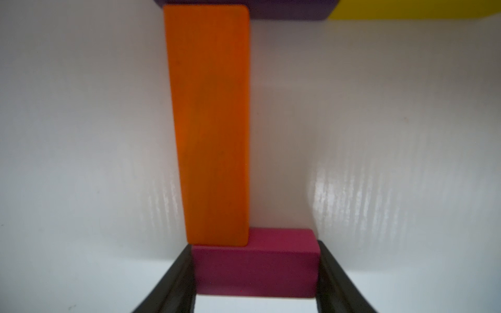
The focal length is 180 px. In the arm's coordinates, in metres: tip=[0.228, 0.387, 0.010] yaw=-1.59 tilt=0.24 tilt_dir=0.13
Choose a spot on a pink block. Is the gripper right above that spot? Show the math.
Pink block: pixel (272, 268)
Going straight down, the gripper lands at: (253, 254)
Gap right in the picture ≈ 0.010 m
Gap up in the picture ≈ 0.004 m
Picture right, in the arm's axes = (cos(yaw), sin(yaw)) = (cos(-1.59), sin(-1.59)) = (-0.019, -1.000)
Picture up, in the arm's axes = (-sin(yaw), cos(yaw)) = (1.000, -0.019)
Move = gap right × picture right + gap up × picture up = 0.010 × (-0.019, -1.000) + 0.004 × (1.000, -0.019) = (0.004, -0.010) m
New position = tip + move = (0.228, 0.387) + (0.004, -0.010) = (0.232, 0.377) m
Length of the move = √(0.004² + (-0.010)²) = 0.011 m
Lined up (within 0.02 m)? 0.011 < 0.02, so yes
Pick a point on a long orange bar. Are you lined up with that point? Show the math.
Long orange bar: pixel (206, 30)
Going straight down, the gripper lands at: (253, 254)
Gap right in the picture ≈ -0.017 m
Gap up in the picture ≈ 0.096 m
Picture right, in the arm's axes = (cos(yaw), sin(yaw)) = (cos(-1.59), sin(-1.59)) = (-0.019, -1.000)
Picture up, in the arm's axes = (-sin(yaw), cos(yaw)) = (1.000, -0.019)
Move = gap right × picture right + gap up × picture up = -0.017 × (-0.019, -1.000) + 0.096 × (1.000, -0.019) = (0.096, 0.015) m
New position = tip + move = (0.228, 0.387) + (0.096, 0.015) = (0.324, 0.402) m
Length of the move = √(0.096² + 0.015²) = 0.097 m
Lined up (within 0.02 m)? 0.097 ≥ 0.02, so no
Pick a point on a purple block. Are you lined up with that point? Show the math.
Purple block: pixel (314, 10)
Going straight down, the gripper lands at: (253, 254)
Gap right in the picture ≈ 0.022 m
Gap up in the picture ≈ 0.103 m
Picture right, in the arm's axes = (cos(yaw), sin(yaw)) = (cos(-1.59), sin(-1.59)) = (-0.019, -1.000)
Picture up, in the arm's axes = (-sin(yaw), cos(yaw)) = (1.000, -0.019)
Move = gap right × picture right + gap up × picture up = 0.022 × (-0.019, -1.000) + 0.103 × (1.000, -0.019) = (0.103, -0.024) m
New position = tip + move = (0.228, 0.387) + (0.103, -0.024) = (0.331, 0.363) m
Length of the move = √(0.103² + (-0.024)²) = 0.106 m
Lined up (within 0.02 m)? 0.106 ≥ 0.02, so no
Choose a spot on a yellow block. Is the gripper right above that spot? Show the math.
Yellow block: pixel (362, 11)
Going straight down, the gripper lands at: (253, 254)
Gap right in the picture ≈ 0.043 m
Gap up in the picture ≈ 0.107 m
Picture right, in the arm's axes = (cos(yaw), sin(yaw)) = (cos(-1.59), sin(-1.59)) = (-0.019, -1.000)
Picture up, in the arm's axes = (-sin(yaw), cos(yaw)) = (1.000, -0.019)
Move = gap right × picture right + gap up × picture up = 0.043 × (-0.019, -1.000) + 0.107 × (1.000, -0.019) = (0.106, -0.045) m
New position = tip + move = (0.228, 0.387) + (0.106, -0.045) = (0.334, 0.342) m
Length of the move = √(0.106² + (-0.045)²) = 0.115 m
Lined up (within 0.02 m)? 0.115 ≥ 0.02, so no
